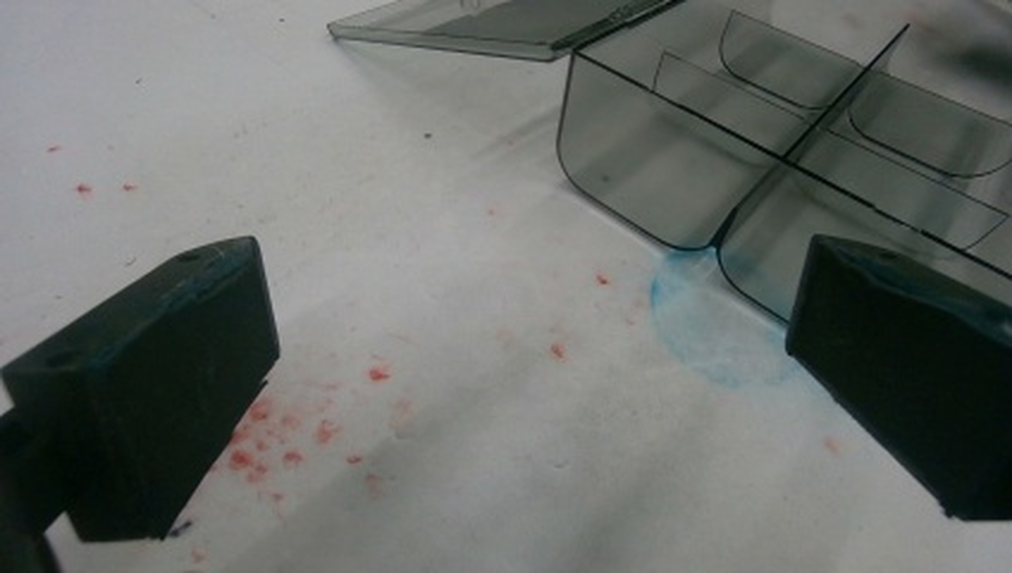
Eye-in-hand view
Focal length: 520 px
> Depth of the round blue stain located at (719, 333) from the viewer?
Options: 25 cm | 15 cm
15 cm
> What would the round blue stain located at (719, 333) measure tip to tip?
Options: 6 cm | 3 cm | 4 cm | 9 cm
4 cm
